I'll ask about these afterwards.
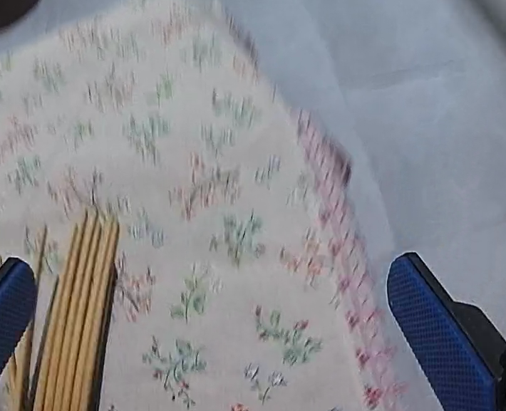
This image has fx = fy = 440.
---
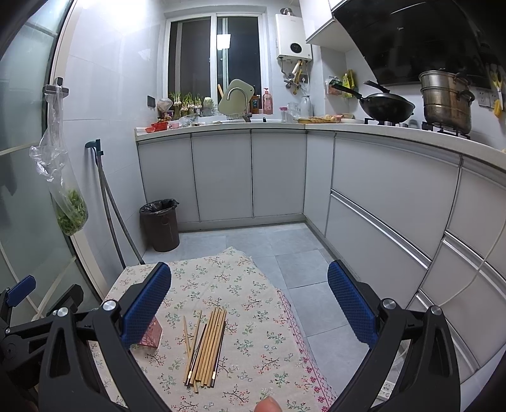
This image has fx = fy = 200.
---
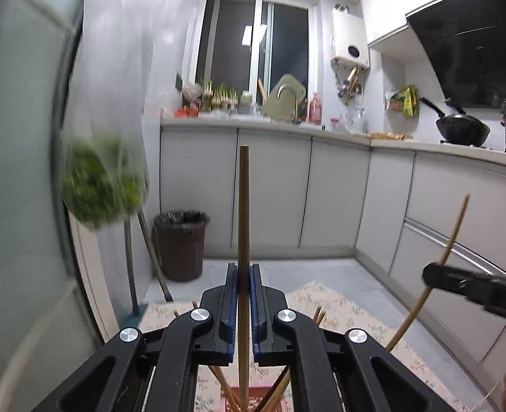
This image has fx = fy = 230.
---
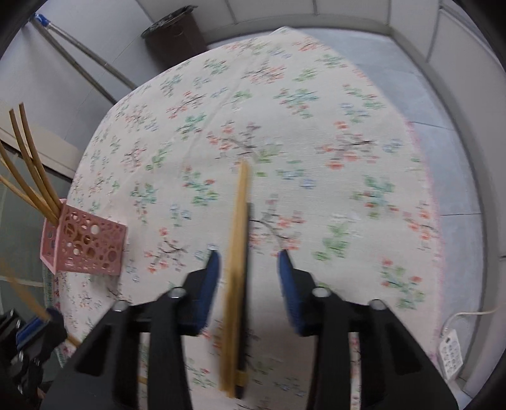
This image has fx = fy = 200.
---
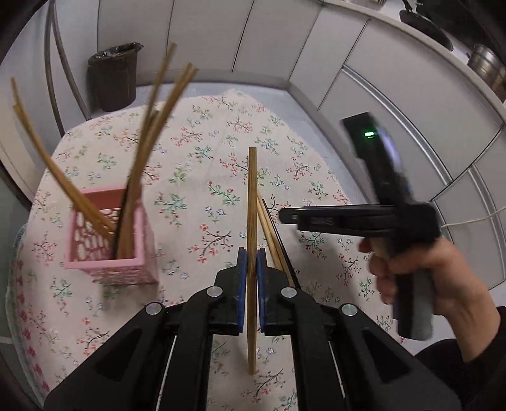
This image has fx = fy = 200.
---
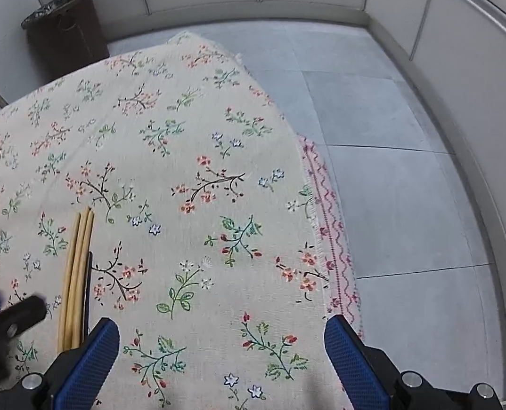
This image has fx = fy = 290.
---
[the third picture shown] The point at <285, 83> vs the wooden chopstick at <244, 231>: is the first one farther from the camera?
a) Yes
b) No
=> a) Yes
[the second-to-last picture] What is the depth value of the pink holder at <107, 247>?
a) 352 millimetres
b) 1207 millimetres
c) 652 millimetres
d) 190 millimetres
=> d) 190 millimetres
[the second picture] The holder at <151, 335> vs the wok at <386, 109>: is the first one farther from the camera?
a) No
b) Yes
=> a) No
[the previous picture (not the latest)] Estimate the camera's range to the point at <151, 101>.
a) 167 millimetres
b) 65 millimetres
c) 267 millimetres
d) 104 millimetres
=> d) 104 millimetres
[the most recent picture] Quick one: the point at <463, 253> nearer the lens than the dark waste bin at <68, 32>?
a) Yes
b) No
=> a) Yes
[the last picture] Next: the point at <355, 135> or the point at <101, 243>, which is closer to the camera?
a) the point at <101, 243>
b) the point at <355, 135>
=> a) the point at <101, 243>
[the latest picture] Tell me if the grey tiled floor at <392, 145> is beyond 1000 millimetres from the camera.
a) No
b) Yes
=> a) No
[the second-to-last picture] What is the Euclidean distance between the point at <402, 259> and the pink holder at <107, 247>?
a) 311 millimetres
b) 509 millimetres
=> a) 311 millimetres
